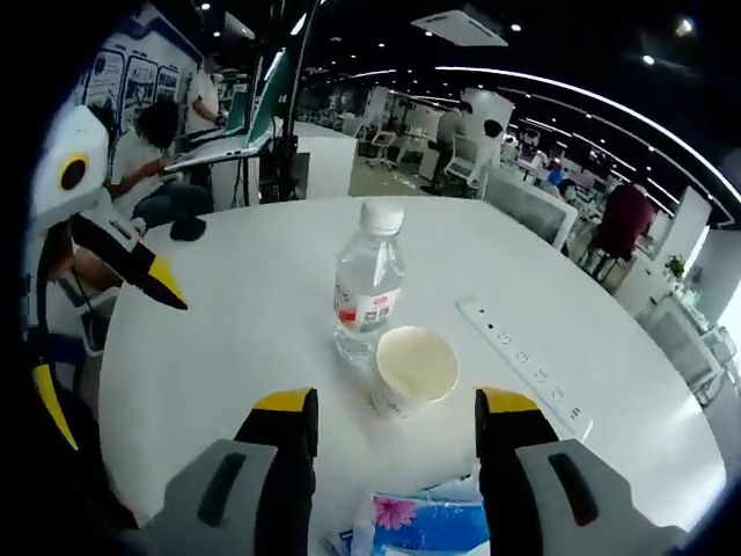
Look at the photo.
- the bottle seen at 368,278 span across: 2 inches.
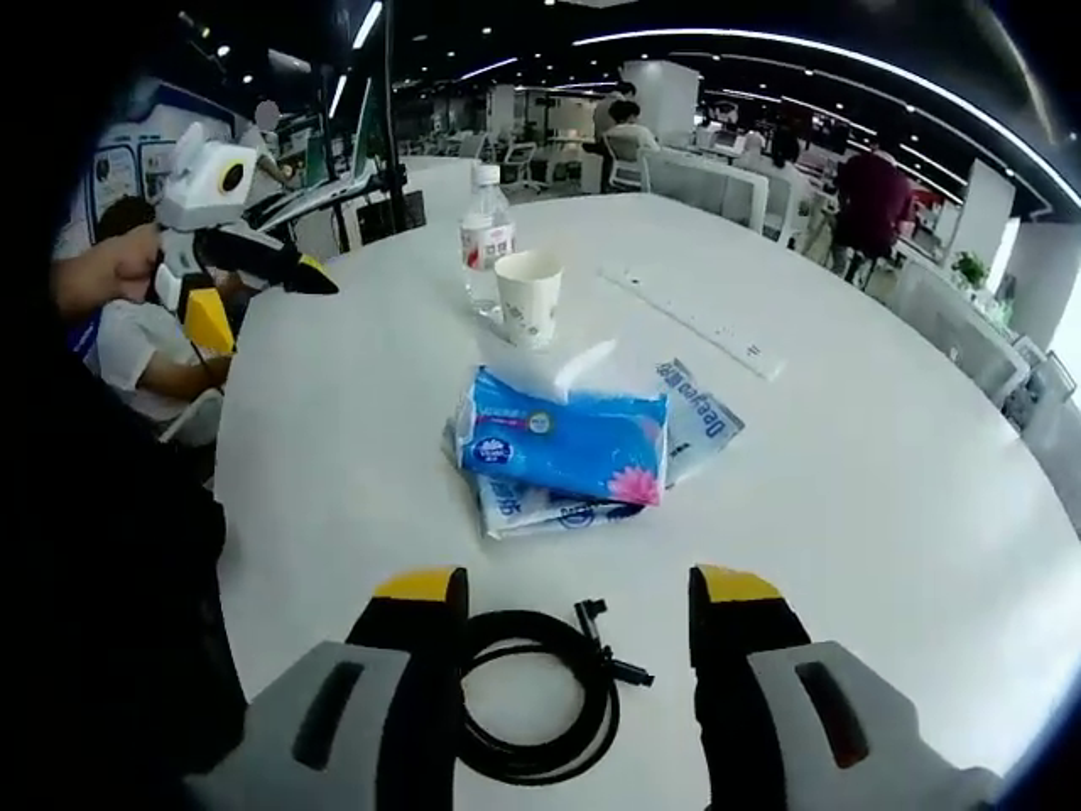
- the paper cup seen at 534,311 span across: 2 inches.
